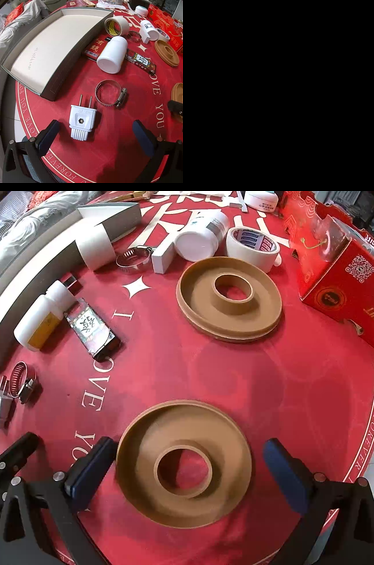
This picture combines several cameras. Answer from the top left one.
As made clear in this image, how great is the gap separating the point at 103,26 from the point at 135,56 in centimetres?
10.4

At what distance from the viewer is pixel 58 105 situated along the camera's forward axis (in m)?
0.110

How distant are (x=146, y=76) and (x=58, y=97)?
136mm

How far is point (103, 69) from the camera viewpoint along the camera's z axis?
0.385 feet

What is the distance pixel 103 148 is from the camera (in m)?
0.087

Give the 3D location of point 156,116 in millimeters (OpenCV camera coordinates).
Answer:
(92, 35, 93)

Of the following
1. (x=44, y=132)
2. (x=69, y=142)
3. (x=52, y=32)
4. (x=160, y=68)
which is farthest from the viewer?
(x=52, y=32)

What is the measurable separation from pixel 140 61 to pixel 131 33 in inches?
3.56

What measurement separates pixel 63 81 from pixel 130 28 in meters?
0.207

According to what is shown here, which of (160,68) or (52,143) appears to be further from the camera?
(160,68)

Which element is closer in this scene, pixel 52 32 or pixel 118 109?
pixel 118 109

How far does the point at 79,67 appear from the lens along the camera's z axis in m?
0.127

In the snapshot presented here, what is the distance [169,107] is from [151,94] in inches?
1.53

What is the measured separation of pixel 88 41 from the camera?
0.133m

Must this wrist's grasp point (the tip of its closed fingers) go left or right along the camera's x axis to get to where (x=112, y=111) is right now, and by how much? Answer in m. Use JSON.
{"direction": "right", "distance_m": 0.019}

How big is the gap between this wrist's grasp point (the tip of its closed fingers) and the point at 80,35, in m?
0.155

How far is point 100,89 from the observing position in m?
0.113

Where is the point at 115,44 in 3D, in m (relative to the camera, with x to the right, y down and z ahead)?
(0.033, -0.068, 0.108)

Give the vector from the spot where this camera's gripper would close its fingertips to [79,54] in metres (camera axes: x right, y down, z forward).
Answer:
(-0.025, -0.101, 0.001)

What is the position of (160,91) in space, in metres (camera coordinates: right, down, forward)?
(0.109, -0.001, 0.104)

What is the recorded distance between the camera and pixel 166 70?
0.118 metres

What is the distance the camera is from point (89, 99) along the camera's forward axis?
0.359 ft

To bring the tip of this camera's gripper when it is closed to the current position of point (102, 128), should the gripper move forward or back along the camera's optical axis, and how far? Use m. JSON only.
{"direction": "back", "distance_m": 0.032}

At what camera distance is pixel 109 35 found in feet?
0.477

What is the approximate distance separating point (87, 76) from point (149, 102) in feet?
0.318

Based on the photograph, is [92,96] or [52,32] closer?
[92,96]

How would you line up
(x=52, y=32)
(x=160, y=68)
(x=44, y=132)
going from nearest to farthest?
(x=44, y=132) < (x=160, y=68) < (x=52, y=32)
